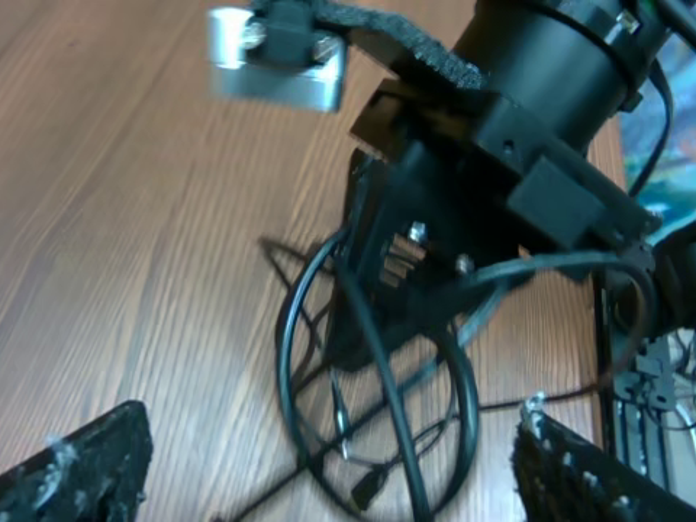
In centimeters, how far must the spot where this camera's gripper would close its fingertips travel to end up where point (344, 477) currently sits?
35.7

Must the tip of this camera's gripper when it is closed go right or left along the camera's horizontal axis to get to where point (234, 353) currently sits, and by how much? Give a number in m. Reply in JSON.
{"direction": "left", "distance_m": 0.105}

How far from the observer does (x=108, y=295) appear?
445mm

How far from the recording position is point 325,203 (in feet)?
1.768

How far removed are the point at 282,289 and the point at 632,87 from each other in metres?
0.375

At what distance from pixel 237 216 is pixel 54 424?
255 mm

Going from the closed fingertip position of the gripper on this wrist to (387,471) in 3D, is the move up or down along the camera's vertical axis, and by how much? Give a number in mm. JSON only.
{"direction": "down", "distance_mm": 156}

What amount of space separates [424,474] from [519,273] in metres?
0.337

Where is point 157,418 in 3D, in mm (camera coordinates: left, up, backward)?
(167, -137, -406)

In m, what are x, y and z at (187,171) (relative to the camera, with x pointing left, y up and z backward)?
(0.179, 0.100, -0.523)

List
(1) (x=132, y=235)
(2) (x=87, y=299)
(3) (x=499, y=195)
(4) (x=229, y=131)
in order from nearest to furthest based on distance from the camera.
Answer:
(3) (x=499, y=195), (2) (x=87, y=299), (1) (x=132, y=235), (4) (x=229, y=131)

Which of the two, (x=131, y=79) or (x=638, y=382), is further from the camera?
(x=131, y=79)

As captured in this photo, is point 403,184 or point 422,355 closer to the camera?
point 403,184

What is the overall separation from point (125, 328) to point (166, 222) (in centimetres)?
11.9

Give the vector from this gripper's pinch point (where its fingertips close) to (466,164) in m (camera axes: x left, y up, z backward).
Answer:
(-0.037, 0.062, -0.044)

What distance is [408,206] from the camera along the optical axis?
149mm

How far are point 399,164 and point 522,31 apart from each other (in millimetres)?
56

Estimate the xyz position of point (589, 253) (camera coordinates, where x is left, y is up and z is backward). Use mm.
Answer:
(-71, 2, -140)

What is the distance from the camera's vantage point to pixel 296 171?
1.809ft

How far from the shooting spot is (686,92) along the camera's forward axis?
0.919 meters

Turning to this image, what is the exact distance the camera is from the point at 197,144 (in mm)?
542

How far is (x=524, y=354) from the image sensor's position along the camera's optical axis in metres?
0.506

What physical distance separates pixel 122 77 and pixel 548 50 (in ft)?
1.844

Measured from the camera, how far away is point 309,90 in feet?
0.428

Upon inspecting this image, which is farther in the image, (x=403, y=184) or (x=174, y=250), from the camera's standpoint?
(x=174, y=250)

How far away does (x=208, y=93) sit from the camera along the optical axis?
22.77 inches

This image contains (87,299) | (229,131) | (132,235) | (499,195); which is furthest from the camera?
(229,131)
